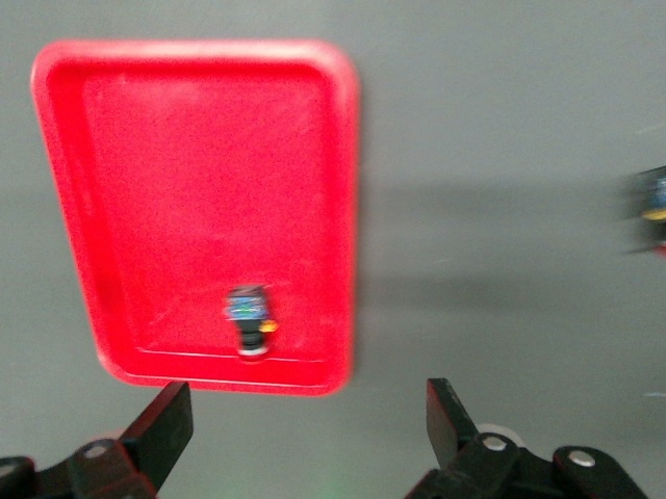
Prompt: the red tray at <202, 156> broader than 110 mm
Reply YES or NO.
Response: YES

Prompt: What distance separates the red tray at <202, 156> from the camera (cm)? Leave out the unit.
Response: 35.2

